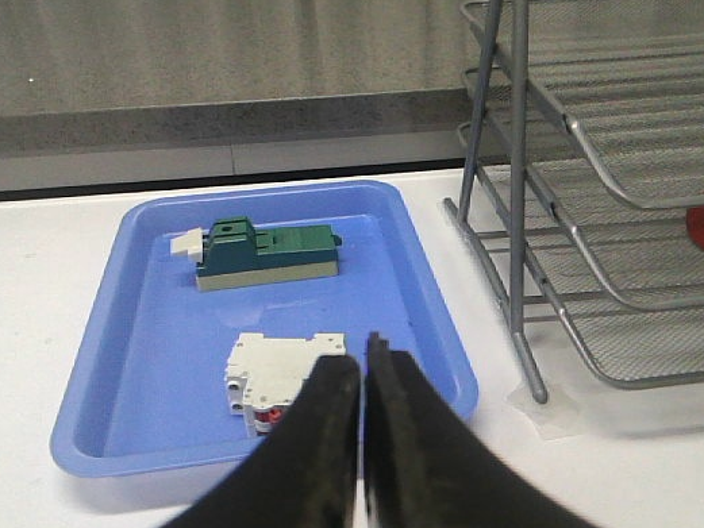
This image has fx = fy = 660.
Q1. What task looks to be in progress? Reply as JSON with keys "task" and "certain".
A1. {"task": "likely picking up or placing parts on a blue tray", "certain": false}

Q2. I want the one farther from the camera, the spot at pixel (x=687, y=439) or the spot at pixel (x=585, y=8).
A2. The spot at pixel (x=585, y=8).

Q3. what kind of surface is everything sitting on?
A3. A white tabletop

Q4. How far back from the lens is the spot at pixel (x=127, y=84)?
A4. 71.1 cm.

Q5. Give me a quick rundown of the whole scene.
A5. A blue tray sits on a white table, holding a green part with a pale base and a white blocky part. A grey metal wire rack stands on the right with something red at the edge of view. Dark, blurry gripper fingers reach in from the bottom.

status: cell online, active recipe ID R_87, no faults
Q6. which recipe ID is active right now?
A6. R_87

